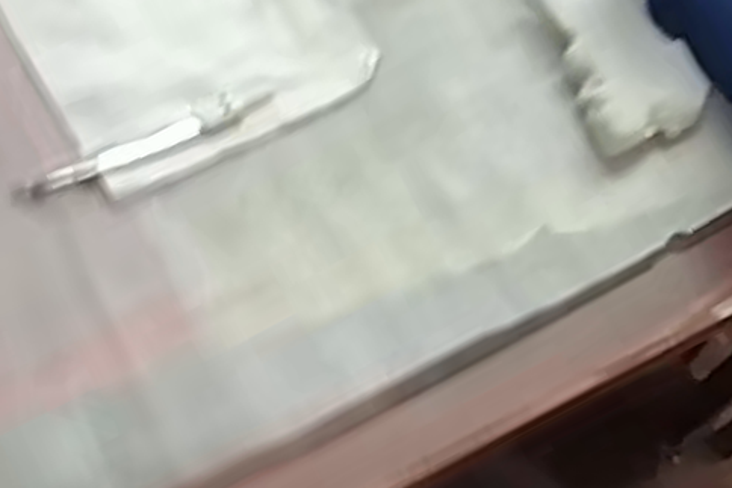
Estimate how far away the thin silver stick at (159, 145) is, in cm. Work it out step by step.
Opposite edges: (19, 200), (272, 89)
Real size ~ 12.8 cm
Size in pixels = sqrt((272 - 19)**2 + (200 - 89)**2) = 276 px
Focal length ~ 1000 px
Depth = focal length * real size / size in pixels = 1000 * 12.8 / 276 = 46.4 cm
